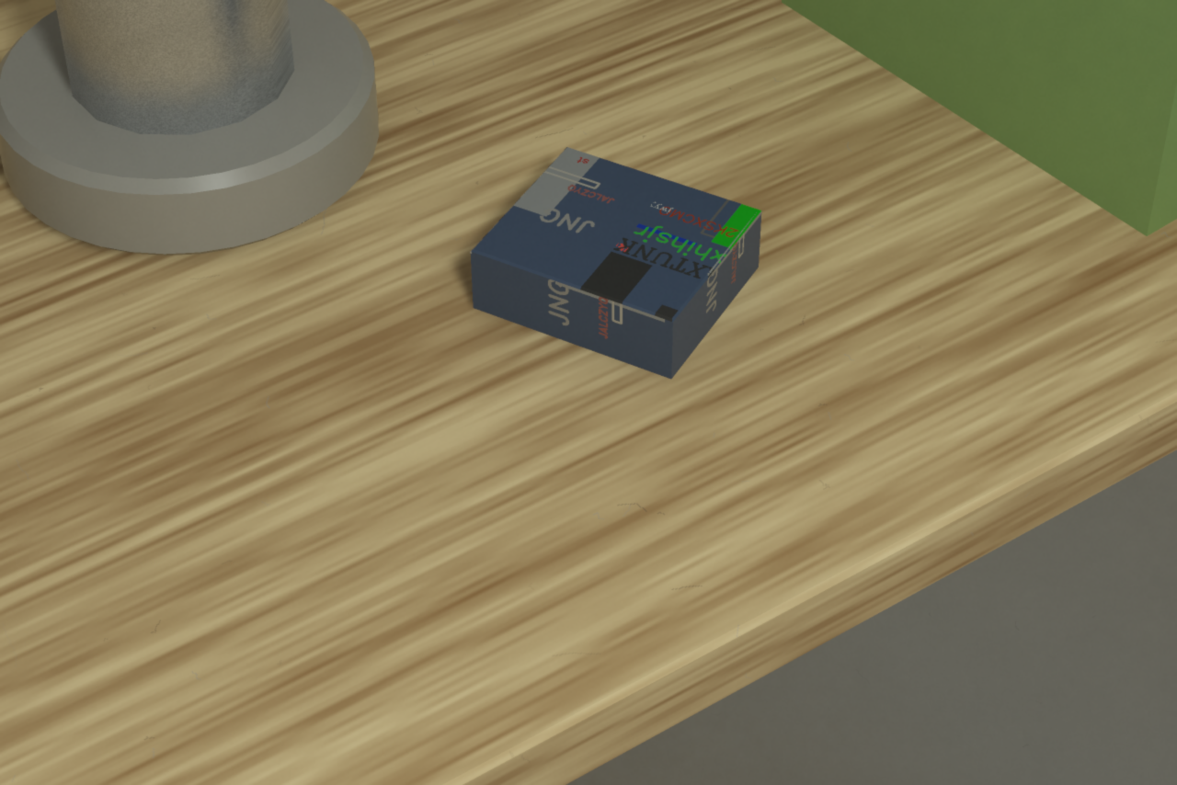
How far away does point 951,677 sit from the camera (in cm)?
176.4

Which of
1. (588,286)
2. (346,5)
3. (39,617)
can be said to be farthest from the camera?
(346,5)

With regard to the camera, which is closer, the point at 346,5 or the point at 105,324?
the point at 105,324

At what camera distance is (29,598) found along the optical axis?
2.451 feet

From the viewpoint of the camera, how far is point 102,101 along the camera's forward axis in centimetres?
86.7

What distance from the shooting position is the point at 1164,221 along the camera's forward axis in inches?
34.67

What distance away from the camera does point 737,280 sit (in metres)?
0.849

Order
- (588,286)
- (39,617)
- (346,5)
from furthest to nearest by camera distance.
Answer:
(346,5)
(588,286)
(39,617)

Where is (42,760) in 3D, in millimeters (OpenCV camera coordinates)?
(-160, 108, 700)

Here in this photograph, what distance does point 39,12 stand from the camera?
99.0cm

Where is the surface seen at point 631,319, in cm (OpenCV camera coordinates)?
(1.5, -2.5, 81.2)

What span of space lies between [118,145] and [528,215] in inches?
6.00

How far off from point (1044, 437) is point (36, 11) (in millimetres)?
461

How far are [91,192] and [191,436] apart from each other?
0.110 meters

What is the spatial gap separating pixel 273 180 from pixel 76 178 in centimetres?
7.0

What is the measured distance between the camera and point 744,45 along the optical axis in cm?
97.0

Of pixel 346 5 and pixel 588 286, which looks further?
pixel 346 5

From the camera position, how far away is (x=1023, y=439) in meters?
0.798

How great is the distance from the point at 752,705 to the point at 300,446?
3.263ft

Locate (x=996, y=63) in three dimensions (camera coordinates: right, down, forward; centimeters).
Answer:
(15.4, -12.4, 90.3)

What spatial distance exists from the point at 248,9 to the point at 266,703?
10.53 inches

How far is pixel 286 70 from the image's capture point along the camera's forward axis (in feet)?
2.916
